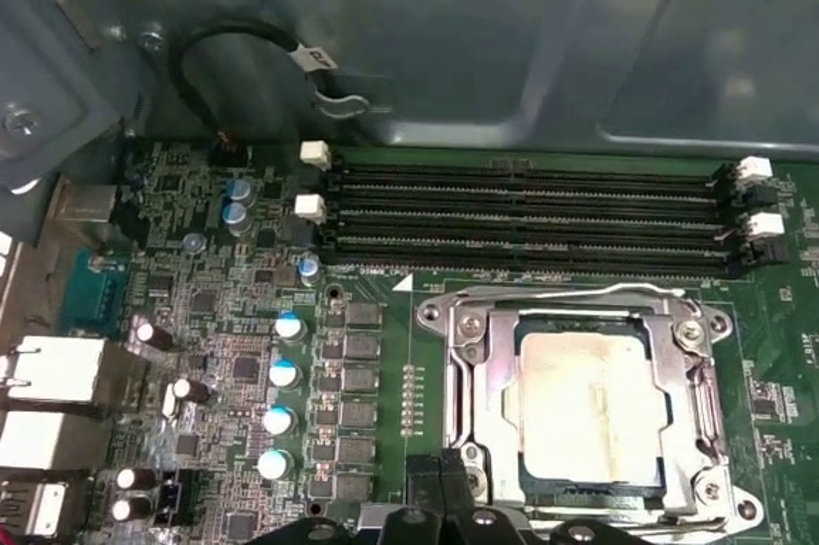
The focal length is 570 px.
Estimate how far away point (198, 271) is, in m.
0.189
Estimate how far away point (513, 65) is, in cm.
17.0
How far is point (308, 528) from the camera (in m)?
0.104
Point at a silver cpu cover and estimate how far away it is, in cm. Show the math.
Pixel: (584, 409)
Edges: (445, 418), (720, 412)
Size in the image = √((720 − 445)² + (418 − 412)²) = 275 px
Real size ≈ 8.3 cm
Distance from the camera = focal length × real size ÷ size in the image = 570 × 8.3 ÷ 275 = 17.2 cm
